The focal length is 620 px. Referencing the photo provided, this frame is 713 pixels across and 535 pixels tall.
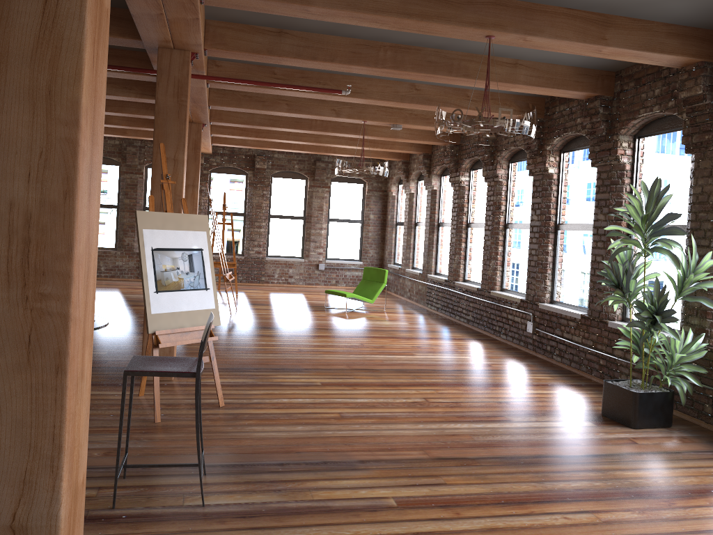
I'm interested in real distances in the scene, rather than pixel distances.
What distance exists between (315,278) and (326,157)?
3032 millimetres

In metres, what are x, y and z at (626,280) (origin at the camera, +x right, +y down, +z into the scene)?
(2.30, 0.35, 5.27)

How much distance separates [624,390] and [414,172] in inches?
346

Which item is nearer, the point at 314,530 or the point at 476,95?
the point at 314,530

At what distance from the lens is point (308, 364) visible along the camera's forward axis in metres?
6.78

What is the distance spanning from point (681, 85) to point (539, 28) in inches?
62.4

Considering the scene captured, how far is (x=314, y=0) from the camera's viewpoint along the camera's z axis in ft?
14.8

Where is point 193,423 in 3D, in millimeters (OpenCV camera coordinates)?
(-1217, 1378, 4616)

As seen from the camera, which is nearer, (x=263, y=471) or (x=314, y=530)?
(x=314, y=530)

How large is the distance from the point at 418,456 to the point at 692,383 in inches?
111

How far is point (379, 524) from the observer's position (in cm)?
320

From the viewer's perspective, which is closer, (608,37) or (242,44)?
(608,37)

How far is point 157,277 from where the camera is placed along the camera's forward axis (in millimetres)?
4795

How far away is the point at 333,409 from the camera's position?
16.9 feet

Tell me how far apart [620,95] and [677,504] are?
4.37 meters

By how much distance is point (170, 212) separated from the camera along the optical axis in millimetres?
5023

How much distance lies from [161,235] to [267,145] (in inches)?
334

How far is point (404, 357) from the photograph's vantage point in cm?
746

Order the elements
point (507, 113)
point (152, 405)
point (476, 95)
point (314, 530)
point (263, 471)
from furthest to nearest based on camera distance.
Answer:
point (476, 95) → point (152, 405) → point (507, 113) → point (263, 471) → point (314, 530)

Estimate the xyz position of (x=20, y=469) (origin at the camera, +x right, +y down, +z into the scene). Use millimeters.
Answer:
(-790, 543, 1450)

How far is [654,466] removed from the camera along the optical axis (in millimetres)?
4277

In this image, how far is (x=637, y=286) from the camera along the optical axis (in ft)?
18.6

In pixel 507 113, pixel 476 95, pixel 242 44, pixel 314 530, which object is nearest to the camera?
pixel 314 530
